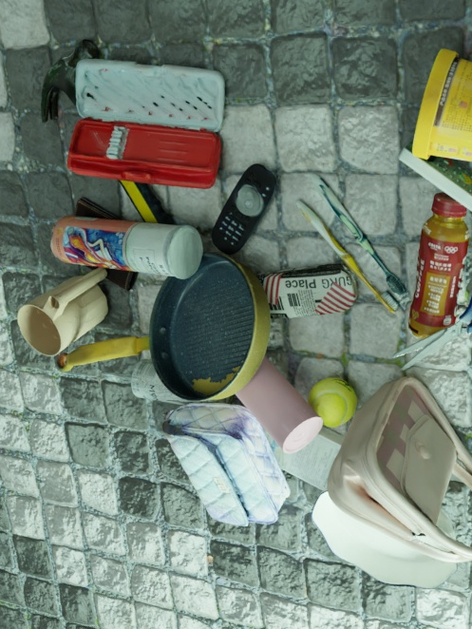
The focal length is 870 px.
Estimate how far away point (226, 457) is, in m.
1.190
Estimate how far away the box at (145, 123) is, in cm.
113.2
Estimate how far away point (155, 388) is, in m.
1.231
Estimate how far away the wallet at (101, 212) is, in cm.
126.2
